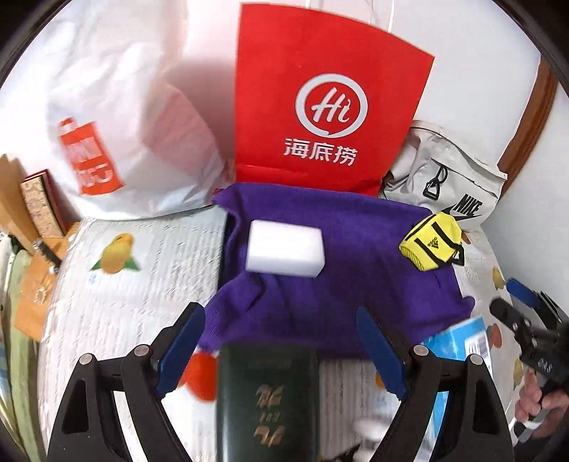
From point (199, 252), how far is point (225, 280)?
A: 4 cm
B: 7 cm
B
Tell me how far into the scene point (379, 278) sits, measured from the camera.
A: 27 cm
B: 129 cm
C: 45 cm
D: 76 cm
A
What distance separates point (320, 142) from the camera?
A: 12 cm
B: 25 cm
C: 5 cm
B
